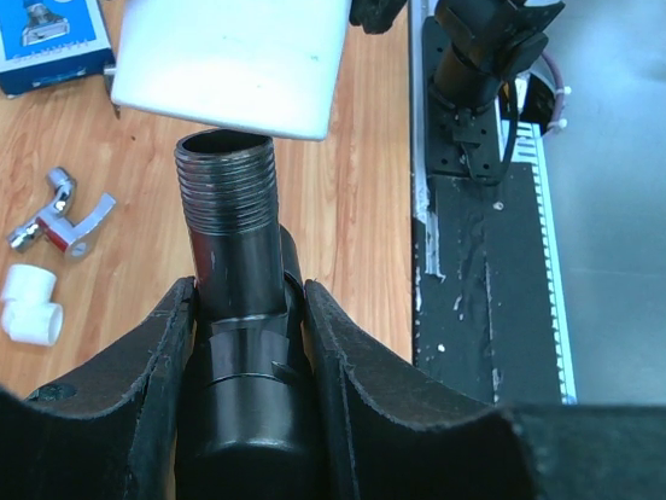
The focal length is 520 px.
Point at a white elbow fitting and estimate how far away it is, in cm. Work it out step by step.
Location: (30, 315)
Edges: (31, 266), (31, 343)
Apparent size = 343 − 266 = 77 px
Real size ≈ 6.0 cm
Distance = focal length × real size / apparent size = 520 × 6.0 / 77 = 40.5 cm
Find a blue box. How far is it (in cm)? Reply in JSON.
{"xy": [48, 39], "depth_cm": 51.7}
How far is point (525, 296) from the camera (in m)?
0.449
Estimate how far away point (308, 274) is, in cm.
45.6
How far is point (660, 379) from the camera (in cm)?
42.4
